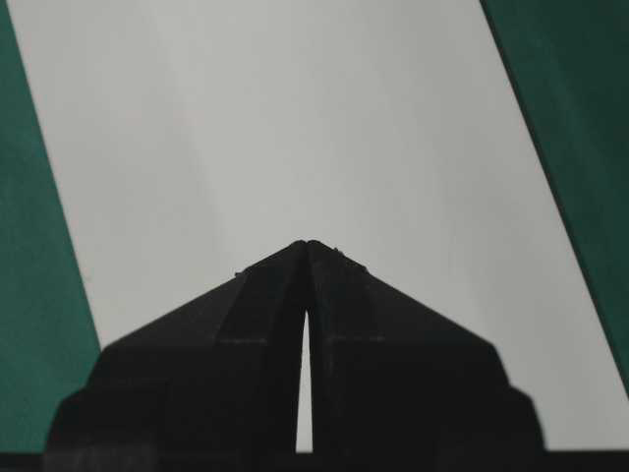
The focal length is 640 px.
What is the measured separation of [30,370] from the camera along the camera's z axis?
0.941 feet

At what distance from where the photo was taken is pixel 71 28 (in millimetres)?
311

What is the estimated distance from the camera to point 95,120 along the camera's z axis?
0.999 feet

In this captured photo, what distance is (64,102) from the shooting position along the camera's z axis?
30.5 cm

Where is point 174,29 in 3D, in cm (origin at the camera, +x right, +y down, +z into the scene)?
(-6.7, -10.6, 31.4)

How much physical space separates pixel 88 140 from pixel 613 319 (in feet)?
0.869

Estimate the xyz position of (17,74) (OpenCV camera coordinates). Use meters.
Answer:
(-0.141, -0.082, 0.308)

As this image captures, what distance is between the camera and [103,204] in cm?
29.9

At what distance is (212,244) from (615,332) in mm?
197

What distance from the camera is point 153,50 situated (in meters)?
0.312

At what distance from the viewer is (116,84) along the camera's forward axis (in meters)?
0.308

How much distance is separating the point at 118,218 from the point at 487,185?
17.8 cm

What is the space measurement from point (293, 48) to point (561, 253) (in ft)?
0.542

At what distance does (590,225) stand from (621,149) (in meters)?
0.041

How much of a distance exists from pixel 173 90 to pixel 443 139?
134 millimetres

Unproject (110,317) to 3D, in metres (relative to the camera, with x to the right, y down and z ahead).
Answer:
(-0.091, 0.033, 0.291)

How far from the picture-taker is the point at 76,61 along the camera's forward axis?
308 mm

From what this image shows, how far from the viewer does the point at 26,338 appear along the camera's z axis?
0.947ft
